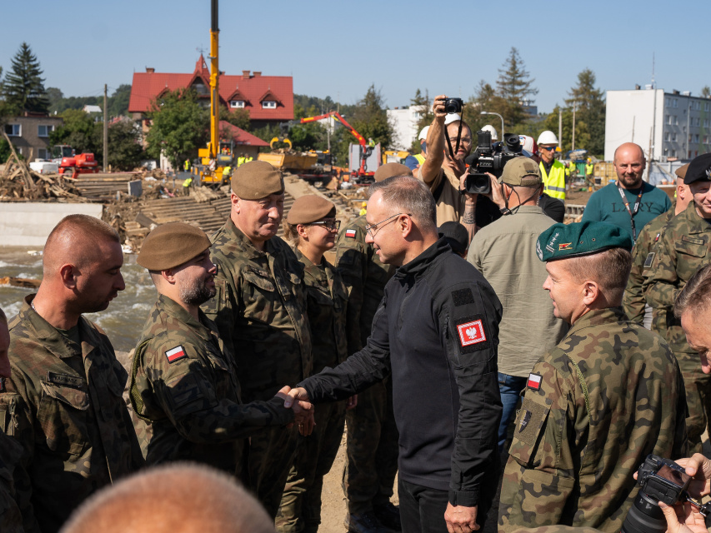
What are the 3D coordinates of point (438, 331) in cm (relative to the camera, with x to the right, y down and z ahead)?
(36, 29, 303)

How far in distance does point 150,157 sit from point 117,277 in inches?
2377

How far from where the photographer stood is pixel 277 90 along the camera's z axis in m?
79.6

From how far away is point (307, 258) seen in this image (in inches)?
196

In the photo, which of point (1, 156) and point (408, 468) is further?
point (1, 156)

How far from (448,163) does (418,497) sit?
3.11 metres

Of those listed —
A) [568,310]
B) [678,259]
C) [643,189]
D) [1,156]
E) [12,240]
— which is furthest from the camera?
[1,156]

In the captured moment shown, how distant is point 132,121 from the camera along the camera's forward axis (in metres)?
66.2

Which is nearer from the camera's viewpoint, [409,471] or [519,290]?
[409,471]

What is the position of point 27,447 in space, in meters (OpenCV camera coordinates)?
(-1.24, 0.69, 2.62)

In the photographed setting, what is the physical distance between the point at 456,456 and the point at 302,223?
2.45 m

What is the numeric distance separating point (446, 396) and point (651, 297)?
2772mm

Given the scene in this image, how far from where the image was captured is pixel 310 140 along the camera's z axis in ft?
236

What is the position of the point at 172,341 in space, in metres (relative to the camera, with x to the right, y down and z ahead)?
(-0.84, 0.34, 3.16)

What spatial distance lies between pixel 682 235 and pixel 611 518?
313cm

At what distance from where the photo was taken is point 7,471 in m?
2.39

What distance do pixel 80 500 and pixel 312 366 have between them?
2.02 meters

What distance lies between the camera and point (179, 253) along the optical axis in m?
3.32

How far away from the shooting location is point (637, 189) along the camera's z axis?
20.0ft

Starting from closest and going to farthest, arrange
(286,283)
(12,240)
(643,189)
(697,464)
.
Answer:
(697,464)
(286,283)
(643,189)
(12,240)

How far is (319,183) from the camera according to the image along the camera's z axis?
38.6 metres

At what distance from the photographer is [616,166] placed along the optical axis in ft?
19.8

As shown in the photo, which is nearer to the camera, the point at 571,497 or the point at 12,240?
the point at 571,497
